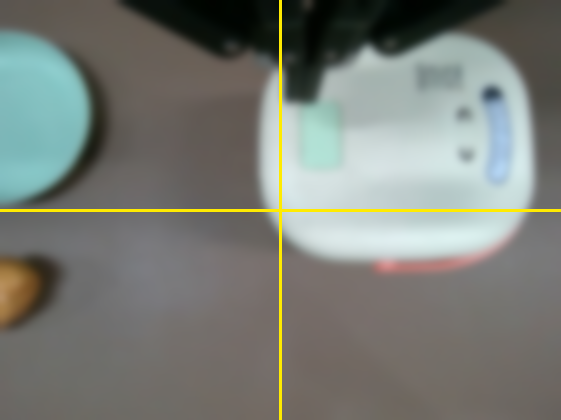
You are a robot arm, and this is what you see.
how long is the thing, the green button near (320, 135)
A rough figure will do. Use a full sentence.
The longest side of the green button near (320, 135) is approximately 5 centimeters.

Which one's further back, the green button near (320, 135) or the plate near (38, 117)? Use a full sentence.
Of the green button near (320, 135) and the plate near (38, 117), the one sitting further away is the plate.

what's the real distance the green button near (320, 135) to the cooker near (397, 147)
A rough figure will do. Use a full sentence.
Measured in 3D, the distance from the green button near (320, 135) to the cooker near (397, 147) is 5 centimeters.

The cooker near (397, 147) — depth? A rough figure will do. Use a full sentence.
The photo places the cooker near (397, 147) at a depth of 22 centimeters.

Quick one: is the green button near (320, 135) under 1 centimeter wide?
No.

